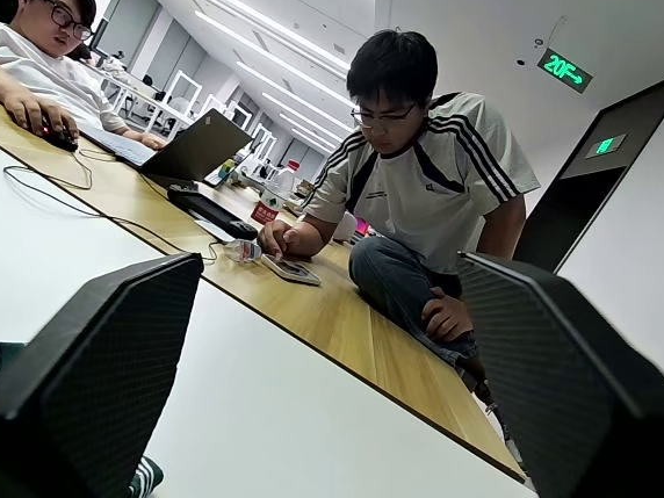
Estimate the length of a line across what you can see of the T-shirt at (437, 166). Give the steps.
Physical span ≈ 42.9 cm
Endpoints: (376, 229), (494, 109)
Span in the image = √((494 - 376)² + (229 - 109)²) = 168 px
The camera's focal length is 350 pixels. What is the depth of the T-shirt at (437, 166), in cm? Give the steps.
Distance = focal length · physical span / span in the image = 350 · 42.9 / 168 = 89.4 cm
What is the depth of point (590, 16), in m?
2.019
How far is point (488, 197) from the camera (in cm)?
86.6
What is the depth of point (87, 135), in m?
0.836
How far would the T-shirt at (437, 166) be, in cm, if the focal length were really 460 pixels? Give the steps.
Distance = focal length · physical span / span in the image = 460 · 42.9 / 168 = 117.5 cm
